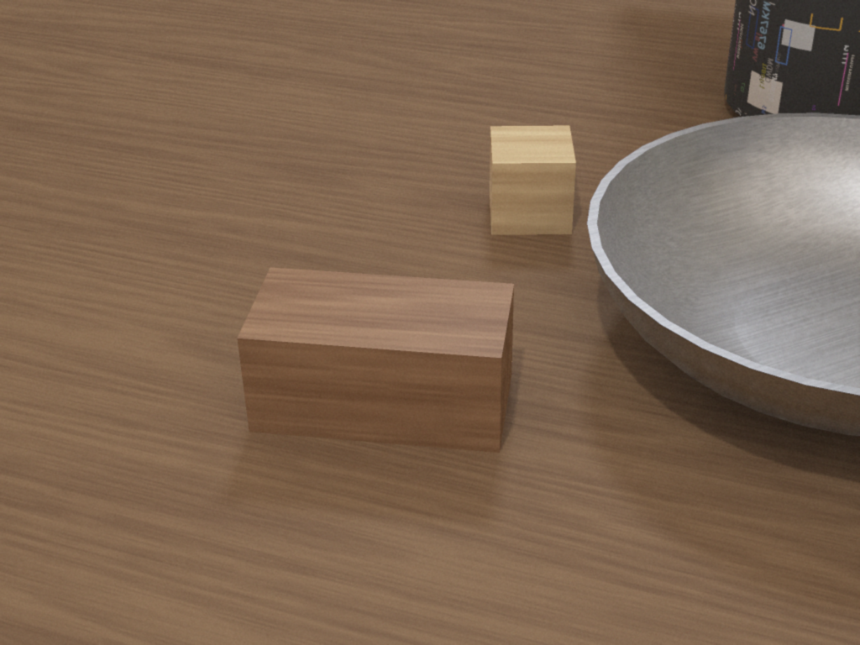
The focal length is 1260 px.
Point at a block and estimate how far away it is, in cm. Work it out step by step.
Location: (532, 180)
Edges: (532, 126), (532, 233)
Size in the image = 233 - 126 = 107 px
Physical size ≈ 4.2 cm
Distance = focal length × physical size / size in the image = 1260 × 4.2 / 107 = 49.5 cm
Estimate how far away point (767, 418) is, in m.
0.388
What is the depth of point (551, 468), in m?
0.371
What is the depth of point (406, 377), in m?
0.366
